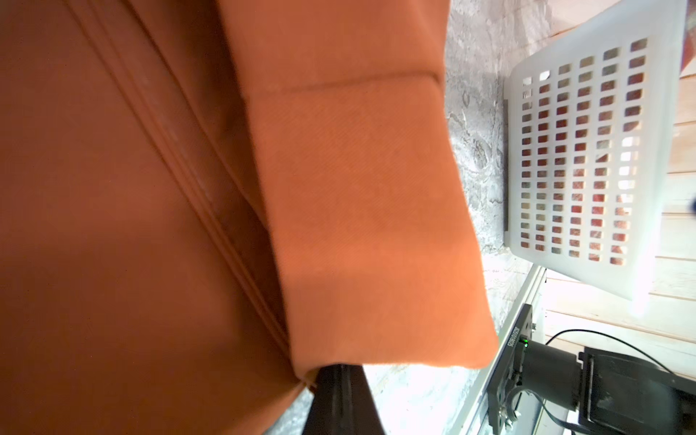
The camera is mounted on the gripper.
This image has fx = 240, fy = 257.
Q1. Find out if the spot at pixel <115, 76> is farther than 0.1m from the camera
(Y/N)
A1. N

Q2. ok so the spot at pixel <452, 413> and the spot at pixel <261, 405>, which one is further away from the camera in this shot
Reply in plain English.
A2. My answer is the spot at pixel <452, 413>.

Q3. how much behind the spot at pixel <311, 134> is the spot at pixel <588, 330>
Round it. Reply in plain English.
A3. 0.47m, approximately.

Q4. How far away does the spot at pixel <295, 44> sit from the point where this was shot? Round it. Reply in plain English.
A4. The depth is 0.06m.

